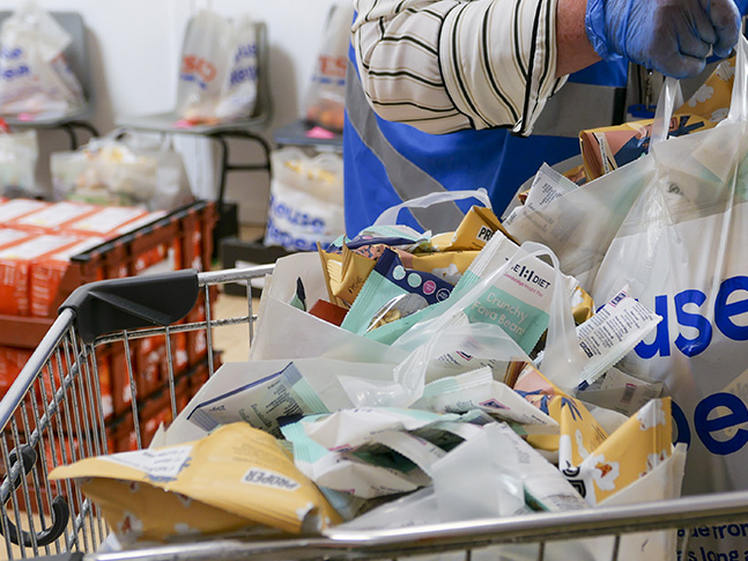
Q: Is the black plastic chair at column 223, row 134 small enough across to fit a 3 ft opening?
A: yes
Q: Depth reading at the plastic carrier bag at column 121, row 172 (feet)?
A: 10.8 ft
